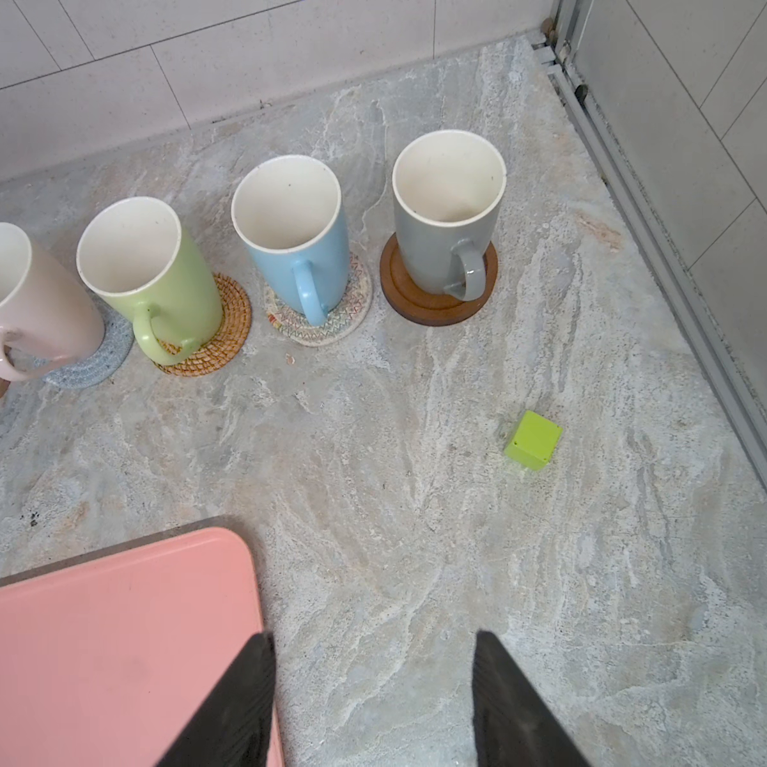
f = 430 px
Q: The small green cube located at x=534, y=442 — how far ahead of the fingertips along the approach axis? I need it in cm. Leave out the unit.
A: 21.9
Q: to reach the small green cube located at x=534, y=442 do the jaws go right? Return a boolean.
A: true
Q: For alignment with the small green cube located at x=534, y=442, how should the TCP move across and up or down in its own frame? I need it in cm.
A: 12.5 right and 8.1 down
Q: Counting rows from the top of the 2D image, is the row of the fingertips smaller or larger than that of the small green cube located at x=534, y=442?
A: larger
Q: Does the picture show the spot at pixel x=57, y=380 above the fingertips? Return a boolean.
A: true
